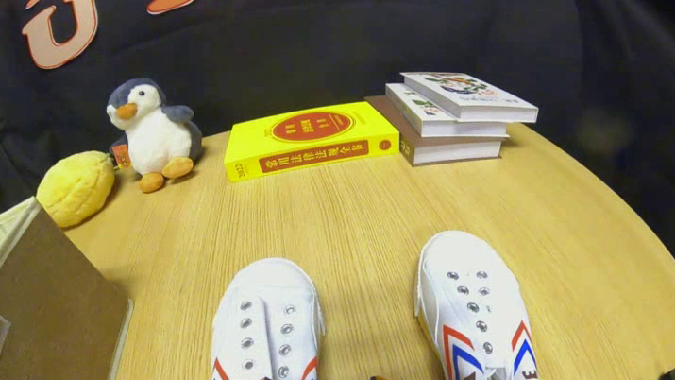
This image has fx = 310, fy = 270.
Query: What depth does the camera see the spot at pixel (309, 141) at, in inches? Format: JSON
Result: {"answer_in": 18.4}
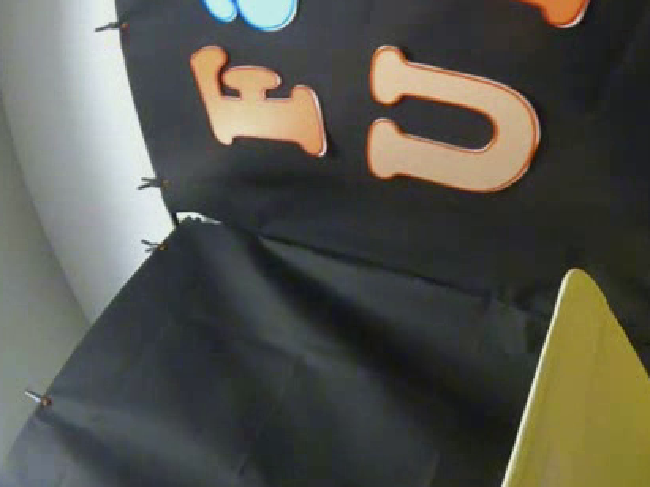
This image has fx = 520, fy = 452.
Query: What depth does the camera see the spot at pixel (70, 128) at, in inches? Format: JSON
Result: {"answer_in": 56.8}
